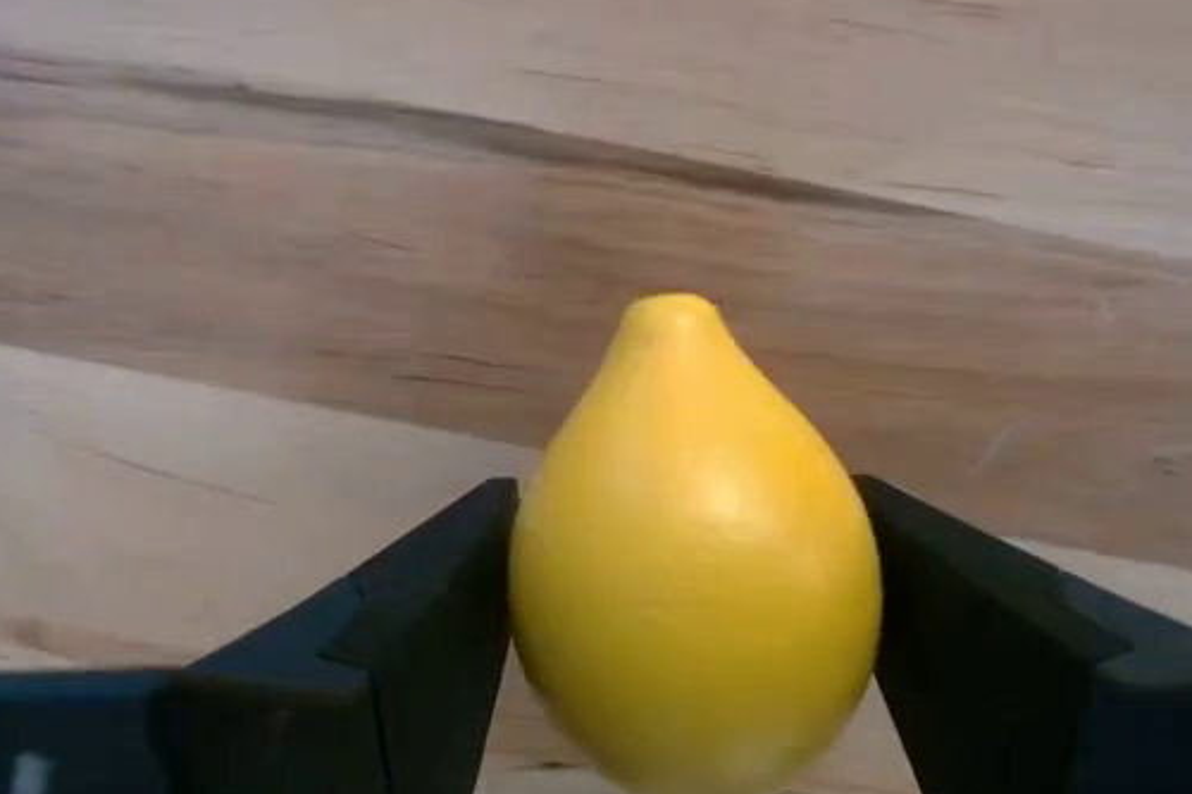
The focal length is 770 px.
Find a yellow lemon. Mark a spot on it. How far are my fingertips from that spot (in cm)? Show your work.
Where the fingertips would meet: at (679, 511), depth ≈ 10.9 cm
Yellow lemon: at (699, 578), depth ≈ 7.6 cm
Ahead = object depth - fingertip depth = 7.6 - 10.9 = -3.3 cm
Right of the fingertips ≈ -0.1 cm
Down from the fingertips ≈ 0.1 cm
Total distance = √(ahead² + right² + down²) = √((-3.3)² + (-0.1)² + 0.1²) = 3.3 cm
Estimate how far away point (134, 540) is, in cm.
12.1
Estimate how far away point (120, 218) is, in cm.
11.0
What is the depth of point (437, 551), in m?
0.079
